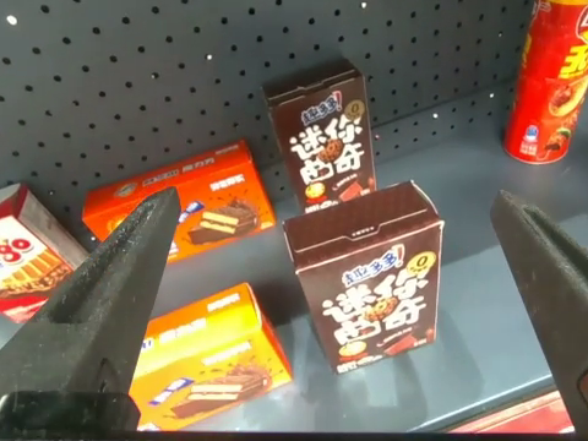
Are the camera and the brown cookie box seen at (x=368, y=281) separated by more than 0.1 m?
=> yes
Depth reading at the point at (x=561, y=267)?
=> Roughly 0.085 m.
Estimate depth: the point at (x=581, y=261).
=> Approximately 0.085 m.
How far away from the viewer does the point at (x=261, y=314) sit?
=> Close to 0.280 m.
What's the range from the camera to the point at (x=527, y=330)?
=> It's roughly 0.324 m from the lens.
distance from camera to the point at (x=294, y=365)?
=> Depth: 0.348 m.
